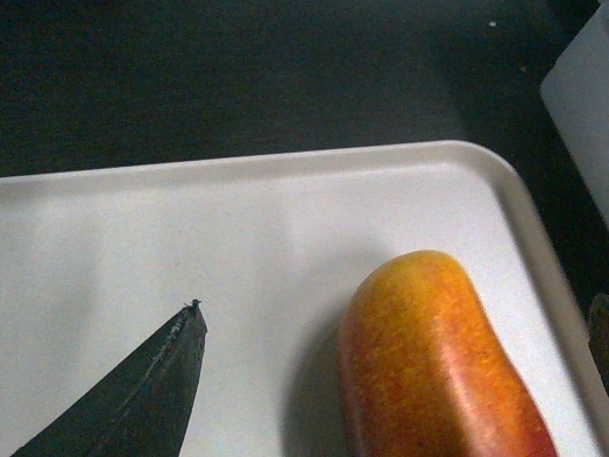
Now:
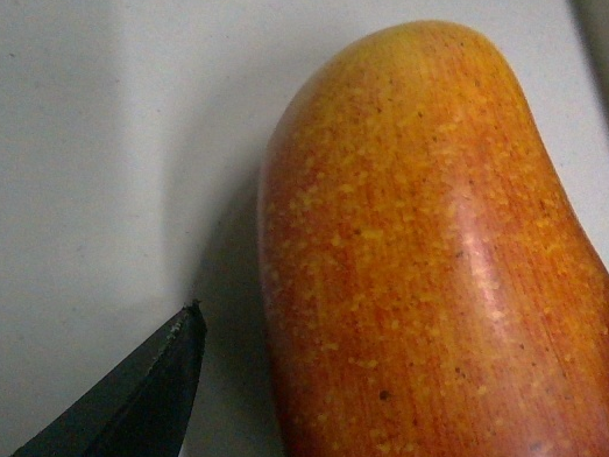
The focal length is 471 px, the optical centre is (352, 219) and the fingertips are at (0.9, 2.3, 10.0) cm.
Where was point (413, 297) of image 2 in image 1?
[429, 398]
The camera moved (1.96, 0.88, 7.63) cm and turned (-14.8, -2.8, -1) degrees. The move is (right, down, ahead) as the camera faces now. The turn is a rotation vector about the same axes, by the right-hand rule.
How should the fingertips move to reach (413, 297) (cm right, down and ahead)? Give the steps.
Match in image 1: (429, 398)
Lens distortion: small
With the camera's turn undone = (429, 398) rotated by (14.8, 2.8, 1) degrees = (446, 271)
Parallax in x = 446 - 413 = 33 px
Pixels from centre = 446 - 352 = 94 px
Depth = (focal length * move right - pixels from centre * move ahead) / parallax = (471 * 1.96 - 94 * 7.63) / 33 = (923.16 - 717.22) / 33 = 205.94 / 33 = 6.2 cm
Right of the camera = (x - centre x) * depth / focal length = (413 - 352) * 6.2 / 471 = 0.8 cm
Down from the camera = (y - centre y) * depth / focal length = (297 - 219) * 6.2 / 471 = 1.0 cm
Offset = (right, down, depth) - fingertips = (0.8, 1.0, 6.2) - (0.9, 2.3, 10.0) = (-0.1, -1.3, -3.8) cm
Between the fingers? no
